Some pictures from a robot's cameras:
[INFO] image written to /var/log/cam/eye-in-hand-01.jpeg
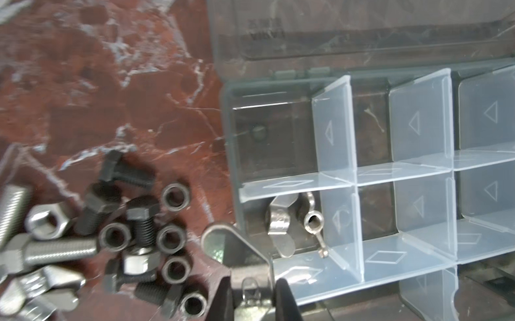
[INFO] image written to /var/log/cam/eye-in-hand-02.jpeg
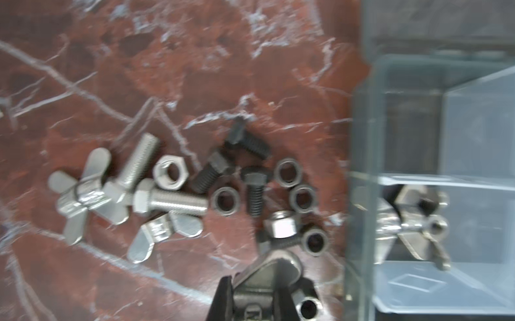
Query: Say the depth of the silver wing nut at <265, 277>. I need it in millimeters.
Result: 93 millimeters
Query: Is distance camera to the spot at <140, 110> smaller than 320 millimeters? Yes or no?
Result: yes
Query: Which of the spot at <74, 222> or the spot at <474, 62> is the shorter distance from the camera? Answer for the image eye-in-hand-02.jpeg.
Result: the spot at <474, 62>
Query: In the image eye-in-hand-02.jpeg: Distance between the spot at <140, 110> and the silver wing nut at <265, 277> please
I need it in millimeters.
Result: 151 millimeters
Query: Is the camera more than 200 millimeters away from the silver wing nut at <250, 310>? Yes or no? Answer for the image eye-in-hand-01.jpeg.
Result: no
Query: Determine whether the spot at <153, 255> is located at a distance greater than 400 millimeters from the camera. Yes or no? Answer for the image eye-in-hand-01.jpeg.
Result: no
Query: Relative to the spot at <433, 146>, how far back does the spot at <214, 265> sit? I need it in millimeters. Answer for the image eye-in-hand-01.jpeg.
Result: 26 millimeters
